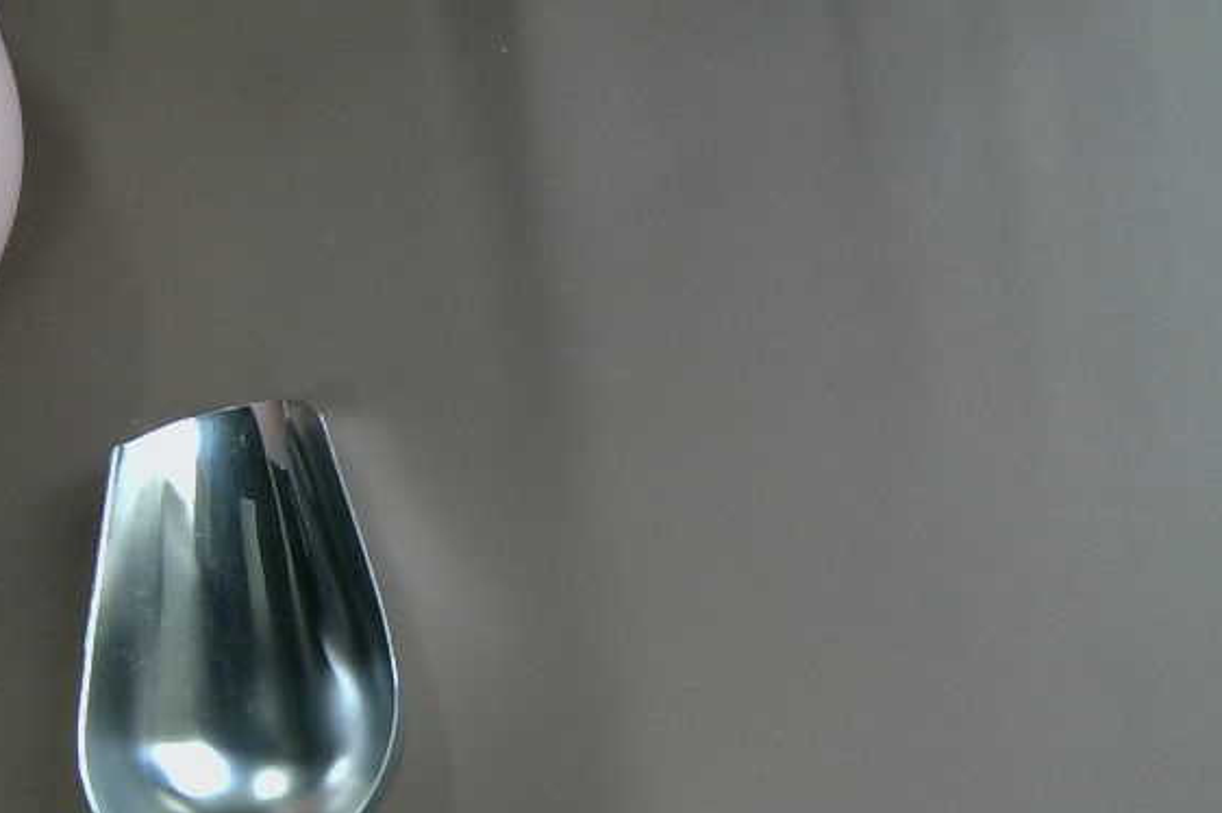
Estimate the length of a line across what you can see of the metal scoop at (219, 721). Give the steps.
Physical size ≈ 9.7 cm
Edge pixels: (79, 721), (396, 721)
Size in pixels = 396 − 79 = 317 px
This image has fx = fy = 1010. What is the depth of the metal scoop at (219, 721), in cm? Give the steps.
Depth = focal length × physical size / size in pixels = 1010 × 9.7 / 317 = 30.9 cm
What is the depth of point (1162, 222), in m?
0.318
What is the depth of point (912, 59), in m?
0.323
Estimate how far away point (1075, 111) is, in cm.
32.0
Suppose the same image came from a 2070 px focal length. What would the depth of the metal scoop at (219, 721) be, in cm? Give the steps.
Depth = focal length × physical size / size in pixels = 2070 × 9.7 / 317 = 63.3 cm
